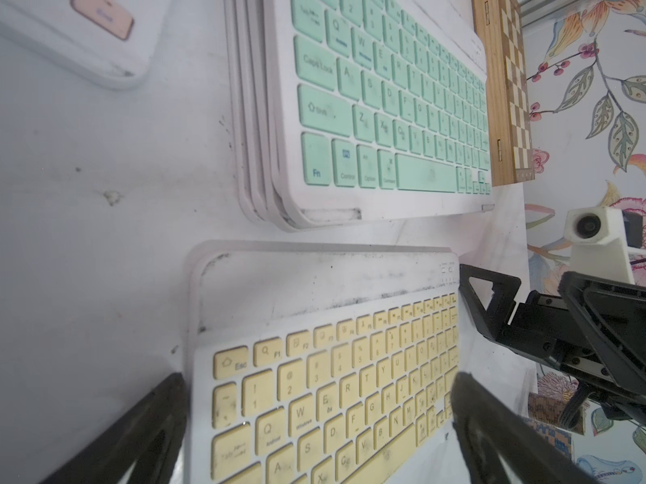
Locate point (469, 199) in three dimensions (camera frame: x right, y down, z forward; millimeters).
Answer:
(118, -33, 219)

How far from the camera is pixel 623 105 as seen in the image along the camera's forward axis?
17.75 inches

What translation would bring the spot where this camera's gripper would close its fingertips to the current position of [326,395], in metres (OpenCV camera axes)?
(0.002, 0.021, 0.037)

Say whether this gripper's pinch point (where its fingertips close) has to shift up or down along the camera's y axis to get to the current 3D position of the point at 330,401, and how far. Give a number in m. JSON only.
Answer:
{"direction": "down", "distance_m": 0.024}

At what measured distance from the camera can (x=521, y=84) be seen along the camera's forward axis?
380mm

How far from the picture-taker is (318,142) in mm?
105

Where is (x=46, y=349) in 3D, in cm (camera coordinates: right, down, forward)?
(-7.6, 2.7, 7.4)

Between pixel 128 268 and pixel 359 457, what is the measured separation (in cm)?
14.4

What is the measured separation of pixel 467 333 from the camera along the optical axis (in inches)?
11.31

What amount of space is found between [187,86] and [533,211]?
0.661 m

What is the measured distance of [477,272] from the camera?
0.266 metres

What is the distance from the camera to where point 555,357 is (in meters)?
0.227

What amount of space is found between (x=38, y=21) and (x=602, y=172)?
70.3cm

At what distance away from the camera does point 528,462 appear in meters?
0.063

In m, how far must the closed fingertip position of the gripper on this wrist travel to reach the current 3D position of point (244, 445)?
0.038

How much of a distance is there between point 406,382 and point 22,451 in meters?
0.181

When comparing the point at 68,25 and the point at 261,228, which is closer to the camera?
the point at 68,25

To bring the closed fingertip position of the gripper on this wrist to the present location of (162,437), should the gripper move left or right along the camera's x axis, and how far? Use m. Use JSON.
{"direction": "left", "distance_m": 0.048}

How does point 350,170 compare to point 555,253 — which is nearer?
point 350,170

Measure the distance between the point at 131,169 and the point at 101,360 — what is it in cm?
5.6

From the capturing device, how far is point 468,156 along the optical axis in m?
0.217

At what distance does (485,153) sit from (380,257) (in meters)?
0.161

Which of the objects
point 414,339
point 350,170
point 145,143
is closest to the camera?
point 145,143

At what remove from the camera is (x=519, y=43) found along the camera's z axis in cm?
38.4

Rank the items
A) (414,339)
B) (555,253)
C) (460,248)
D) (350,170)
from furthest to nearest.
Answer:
(555,253) > (460,248) > (414,339) > (350,170)

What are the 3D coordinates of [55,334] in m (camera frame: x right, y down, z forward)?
(-0.075, 0.024, 0.075)

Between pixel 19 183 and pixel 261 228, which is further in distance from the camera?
pixel 261 228
